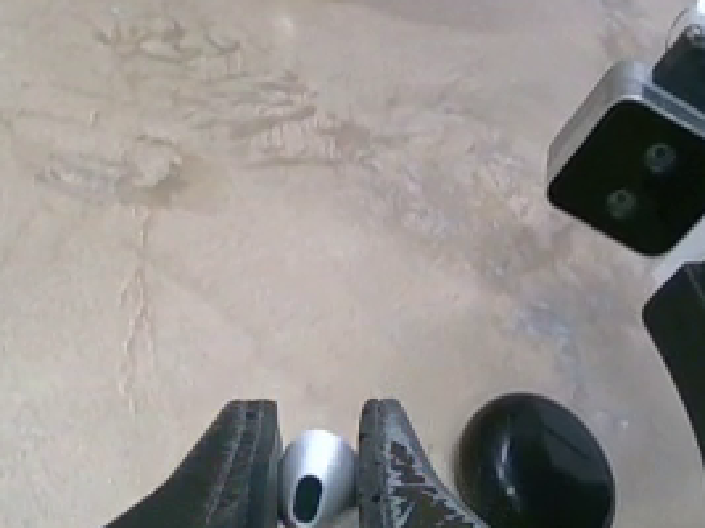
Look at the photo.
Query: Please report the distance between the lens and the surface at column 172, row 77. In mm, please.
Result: ~318 mm
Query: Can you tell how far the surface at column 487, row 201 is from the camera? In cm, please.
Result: ~37 cm
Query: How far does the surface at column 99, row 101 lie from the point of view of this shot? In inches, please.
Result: ~12 in
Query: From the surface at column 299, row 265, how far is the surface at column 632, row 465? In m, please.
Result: ~0.13 m
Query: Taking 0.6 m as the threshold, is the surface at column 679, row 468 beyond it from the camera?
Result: no
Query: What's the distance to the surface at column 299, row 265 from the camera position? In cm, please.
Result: ~30 cm
